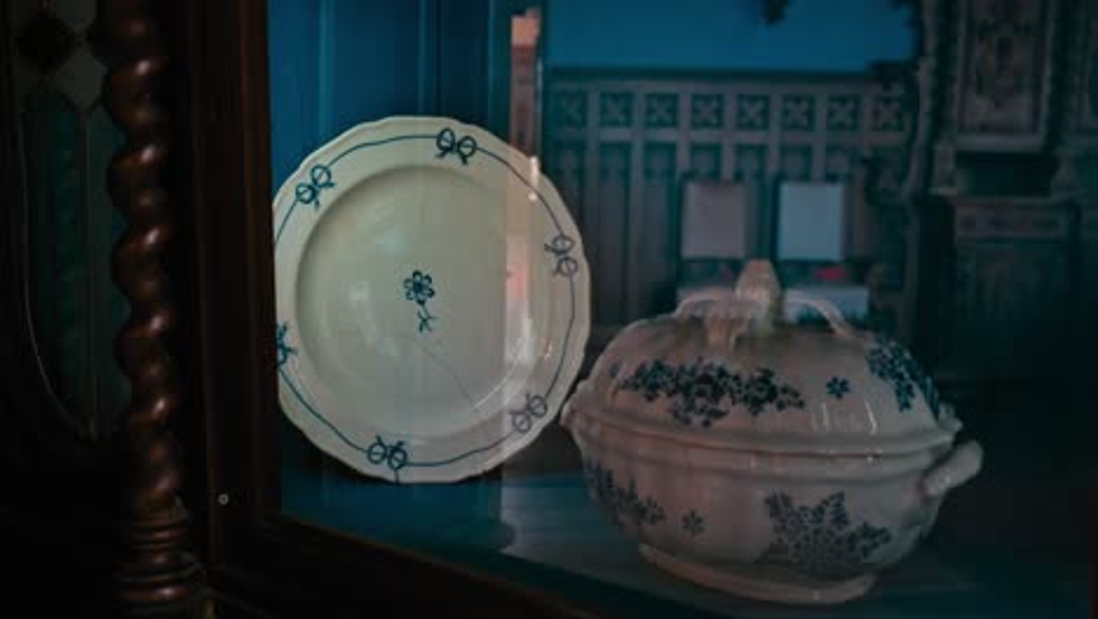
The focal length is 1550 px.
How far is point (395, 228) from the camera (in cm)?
131.1
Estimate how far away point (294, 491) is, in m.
1.200
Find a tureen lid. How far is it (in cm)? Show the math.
Position in the image: (763, 378)
Edges: (599, 364), (951, 411)
Span in the image = √((951 - 599)² + (411 - 364)²) = 355 px
Actual span ≈ 24.5 cm
Distance = focal length · actual span / span in the image = 1550 · 24.5 / 355 = 107.0 cm
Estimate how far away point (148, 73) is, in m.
1.151
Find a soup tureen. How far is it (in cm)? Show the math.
Position in the image: (766, 444)
Edges: (573, 397), (963, 481)
Span in the image = √((963 - 573)² + (481 - 397)²) = 399 px
Actual span ≈ 27.3 cm
Distance = focal length · actual span / span in the image = 1550 · 27.3 / 399 = 106.1 cm
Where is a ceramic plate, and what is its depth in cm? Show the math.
Position in the image: (425, 301)
Edges: (411, 118), (435, 479)
Span in the image = √((435 - 411)² + (479 - 118)²) = 362 px
Actual span ≈ 30.3 cm
Distance = focal length · actual span / span in the image = 1550 · 30.3 / 362 = 129.7 cm
